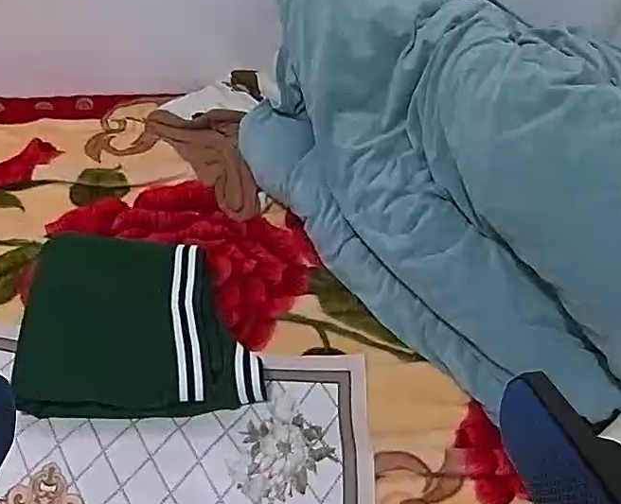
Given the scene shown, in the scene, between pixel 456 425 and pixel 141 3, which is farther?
pixel 141 3

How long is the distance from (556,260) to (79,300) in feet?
2.093

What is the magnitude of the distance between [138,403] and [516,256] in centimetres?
53.6

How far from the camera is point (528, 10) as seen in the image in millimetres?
1214

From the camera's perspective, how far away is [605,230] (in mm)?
651

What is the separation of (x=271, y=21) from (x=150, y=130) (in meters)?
0.347

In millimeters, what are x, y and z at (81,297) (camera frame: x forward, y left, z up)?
(767, 318, -67)

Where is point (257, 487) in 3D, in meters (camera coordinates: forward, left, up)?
(0.683, 0.062, -0.296)

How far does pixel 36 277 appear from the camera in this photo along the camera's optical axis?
0.778m

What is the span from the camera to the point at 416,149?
880 millimetres

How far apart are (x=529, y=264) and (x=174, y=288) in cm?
48.6

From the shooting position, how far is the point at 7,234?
35.67 inches

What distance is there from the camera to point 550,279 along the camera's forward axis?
0.707 meters

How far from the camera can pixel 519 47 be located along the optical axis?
803 millimetres

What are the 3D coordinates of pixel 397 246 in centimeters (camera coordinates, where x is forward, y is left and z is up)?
(84.4, -12.7, 0.7)

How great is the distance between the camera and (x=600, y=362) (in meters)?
0.717

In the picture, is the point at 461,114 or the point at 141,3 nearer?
the point at 461,114

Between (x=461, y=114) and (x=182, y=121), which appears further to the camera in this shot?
(x=182, y=121)

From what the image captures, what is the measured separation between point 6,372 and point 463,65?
31.63 inches

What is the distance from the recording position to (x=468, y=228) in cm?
81.3

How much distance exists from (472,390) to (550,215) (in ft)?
0.904
